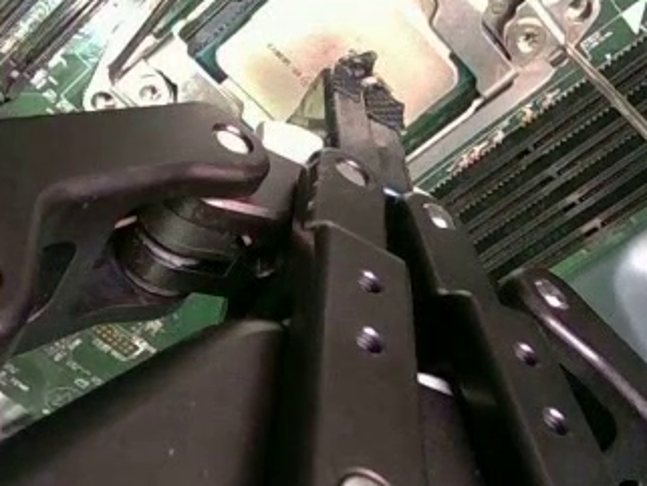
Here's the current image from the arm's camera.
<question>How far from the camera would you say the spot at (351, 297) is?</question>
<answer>Close to 9.4 centimeters.</answer>
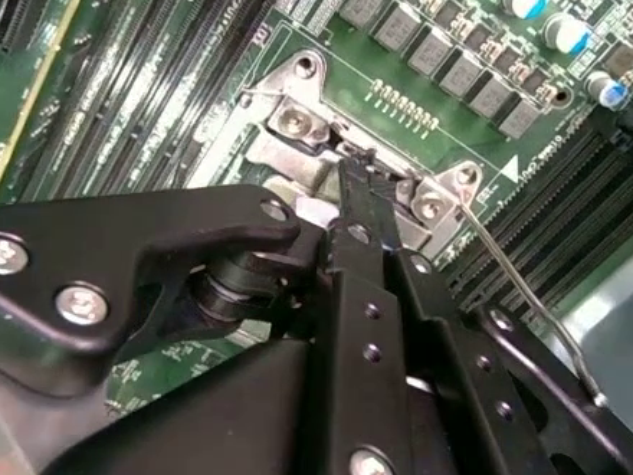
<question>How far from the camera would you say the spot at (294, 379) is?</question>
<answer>Close to 8.3 centimeters.</answer>
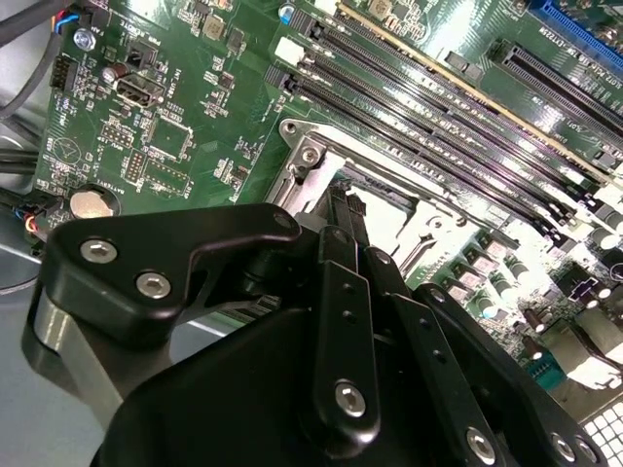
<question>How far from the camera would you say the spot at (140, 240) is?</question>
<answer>Close to 8.0 centimeters.</answer>
